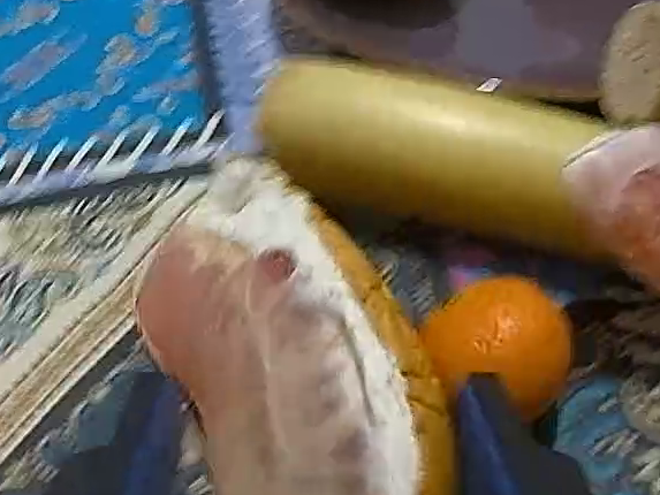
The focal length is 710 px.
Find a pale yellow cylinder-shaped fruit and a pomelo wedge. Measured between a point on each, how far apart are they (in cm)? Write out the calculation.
Pale yellow cylinder-shaped fruit: pixel (420, 150), depth: about 17.0 cm
Pomelo wedge: pixel (296, 458), depth: about 9.9 cm
Offset in the image plane: about 5.8 cm
Depth offset = 17.0 - 9.9 = 7.1 cm
Distance = sqrt(offset in the image plane^2 + depth offset^2) = sqrt(5.8^2 + 7.1^2) = 9.2 cm
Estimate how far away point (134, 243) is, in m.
0.189
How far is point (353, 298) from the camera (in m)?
0.113
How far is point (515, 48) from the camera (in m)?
0.232
